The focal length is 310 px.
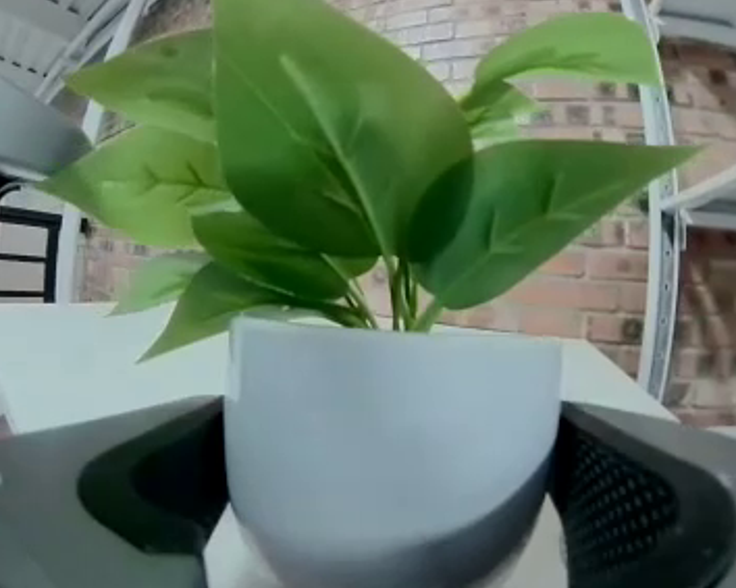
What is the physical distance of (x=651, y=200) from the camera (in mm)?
404

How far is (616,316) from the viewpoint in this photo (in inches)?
18.86

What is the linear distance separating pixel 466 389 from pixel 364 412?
0.060ft

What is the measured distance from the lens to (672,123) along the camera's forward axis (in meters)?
0.39

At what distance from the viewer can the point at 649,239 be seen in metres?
0.44

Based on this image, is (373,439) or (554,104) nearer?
(373,439)

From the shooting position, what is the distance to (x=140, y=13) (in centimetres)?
118.7

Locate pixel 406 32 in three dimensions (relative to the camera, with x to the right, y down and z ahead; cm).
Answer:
(8.6, -65.2, 61.7)

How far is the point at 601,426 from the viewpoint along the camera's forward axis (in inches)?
2.38

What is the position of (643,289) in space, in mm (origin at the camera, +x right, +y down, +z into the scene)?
(500, 9, 454)

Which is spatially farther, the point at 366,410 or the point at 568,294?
the point at 568,294

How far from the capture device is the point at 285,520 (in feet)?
0.20

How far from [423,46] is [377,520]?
0.84 metres

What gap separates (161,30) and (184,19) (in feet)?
0.78

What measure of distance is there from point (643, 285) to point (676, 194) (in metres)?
0.18

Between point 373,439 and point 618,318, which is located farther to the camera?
point 618,318

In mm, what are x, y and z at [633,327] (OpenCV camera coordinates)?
(481, 77, 467)

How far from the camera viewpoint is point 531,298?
0.55 metres

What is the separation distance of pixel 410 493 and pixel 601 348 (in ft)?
2.00

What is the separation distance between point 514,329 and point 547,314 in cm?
6.9

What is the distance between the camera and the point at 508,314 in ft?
1.86
